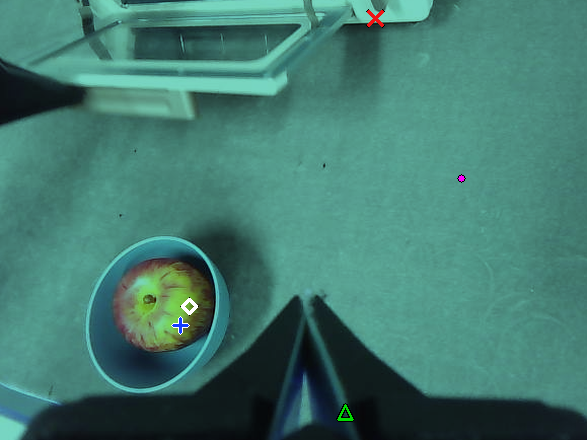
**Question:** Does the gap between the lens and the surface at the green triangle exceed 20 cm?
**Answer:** no

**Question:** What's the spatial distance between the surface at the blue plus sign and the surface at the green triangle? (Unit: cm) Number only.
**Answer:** 29.6

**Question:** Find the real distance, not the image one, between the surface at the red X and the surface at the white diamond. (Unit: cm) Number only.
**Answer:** 29.2

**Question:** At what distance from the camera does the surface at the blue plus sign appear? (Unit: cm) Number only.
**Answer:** 35.3

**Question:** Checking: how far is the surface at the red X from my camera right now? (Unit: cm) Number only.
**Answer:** 40.1

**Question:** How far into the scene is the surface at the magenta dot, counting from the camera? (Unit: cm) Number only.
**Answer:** 36.5

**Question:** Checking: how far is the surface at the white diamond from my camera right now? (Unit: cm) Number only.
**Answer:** 35.6

